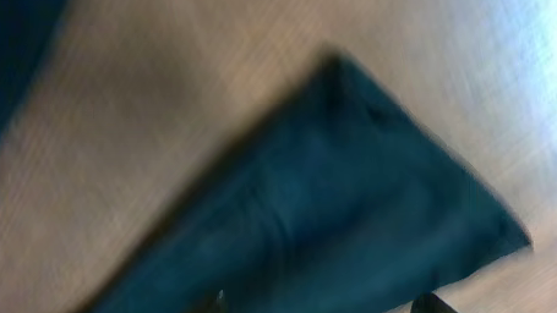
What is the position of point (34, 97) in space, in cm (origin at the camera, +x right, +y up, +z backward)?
(-10.1, 2.5, -17.7)

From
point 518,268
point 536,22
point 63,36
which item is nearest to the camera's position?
point 536,22

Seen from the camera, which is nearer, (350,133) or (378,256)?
(350,133)

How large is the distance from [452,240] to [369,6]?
0.375 feet

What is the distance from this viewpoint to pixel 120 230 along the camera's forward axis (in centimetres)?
20.9

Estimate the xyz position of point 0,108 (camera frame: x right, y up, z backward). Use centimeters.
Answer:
(-11.8, 2.1, -18.2)

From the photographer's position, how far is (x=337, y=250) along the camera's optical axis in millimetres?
194

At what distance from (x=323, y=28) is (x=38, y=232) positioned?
18.0 cm

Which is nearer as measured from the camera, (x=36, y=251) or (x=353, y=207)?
(x=353, y=207)

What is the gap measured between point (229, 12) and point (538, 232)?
6.63 inches

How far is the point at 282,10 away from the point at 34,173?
140 mm

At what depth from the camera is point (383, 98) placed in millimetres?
154

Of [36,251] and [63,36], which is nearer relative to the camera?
[63,36]

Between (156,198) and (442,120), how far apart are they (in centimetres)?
13.5

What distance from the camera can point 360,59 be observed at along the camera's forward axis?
0.488 feet

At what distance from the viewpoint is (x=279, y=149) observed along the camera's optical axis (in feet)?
0.56

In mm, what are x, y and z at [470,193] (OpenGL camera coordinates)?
(85, -17, -168)

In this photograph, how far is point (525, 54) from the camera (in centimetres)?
13.8

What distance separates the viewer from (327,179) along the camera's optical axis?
176 millimetres

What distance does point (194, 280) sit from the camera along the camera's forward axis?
0.22 metres

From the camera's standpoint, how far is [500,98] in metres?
0.15

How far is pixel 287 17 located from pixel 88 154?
0.360 ft

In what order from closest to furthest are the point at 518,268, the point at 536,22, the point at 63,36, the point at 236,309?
the point at 536,22 → the point at 63,36 → the point at 518,268 → the point at 236,309
